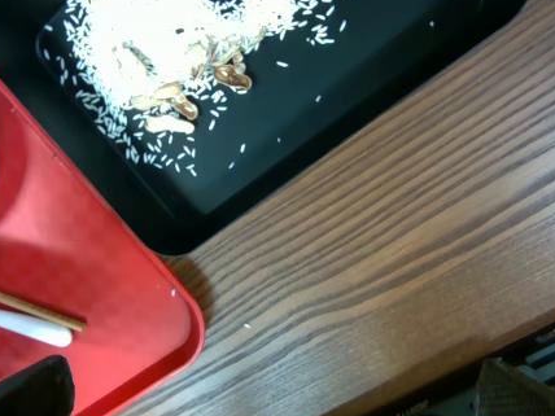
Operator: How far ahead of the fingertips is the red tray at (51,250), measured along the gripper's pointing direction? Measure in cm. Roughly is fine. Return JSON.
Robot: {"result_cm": 22}
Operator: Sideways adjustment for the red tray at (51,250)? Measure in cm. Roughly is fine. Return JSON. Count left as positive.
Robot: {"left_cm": 18}
